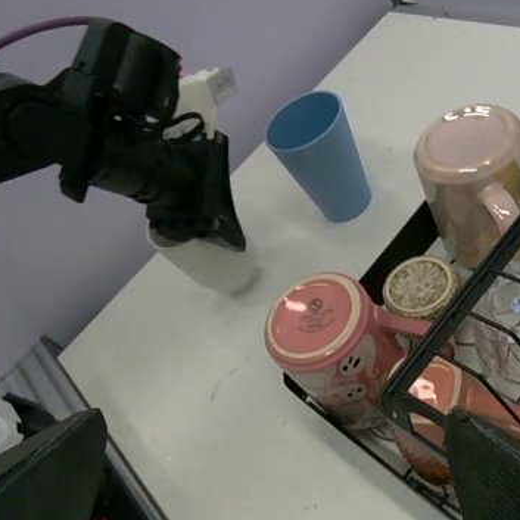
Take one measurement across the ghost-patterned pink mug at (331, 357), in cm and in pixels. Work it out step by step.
Physical span ~ 8.9 cm
Edges: (310, 395), (368, 296)
Apparent span = sqrt((368 - 310)**2 + (395 - 296)**2) = 115 px
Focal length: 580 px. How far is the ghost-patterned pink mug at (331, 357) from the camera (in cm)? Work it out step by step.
Distance from the camera = focal length * physical span / apparent span = 580 * 8.9 / 115 = 44.9 cm
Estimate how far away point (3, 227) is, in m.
0.714
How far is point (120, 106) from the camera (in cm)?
43.1
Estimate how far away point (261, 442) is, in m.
0.567
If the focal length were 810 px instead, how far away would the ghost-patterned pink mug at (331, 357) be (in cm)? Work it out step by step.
Distance from the camera = focal length * physical span / apparent span = 810 * 8.9 / 115 = 62.7 cm
